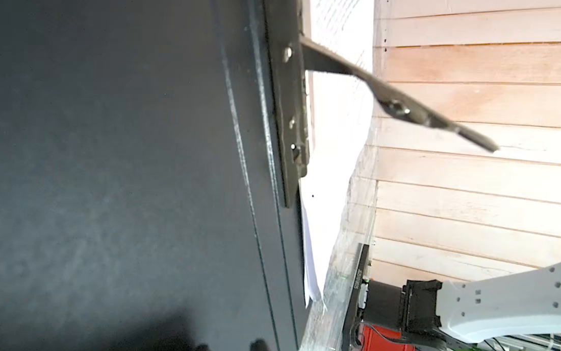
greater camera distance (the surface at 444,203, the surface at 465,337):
The surface at 444,203
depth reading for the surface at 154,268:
7 cm
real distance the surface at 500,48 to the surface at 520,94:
9 cm
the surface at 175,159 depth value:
7 cm
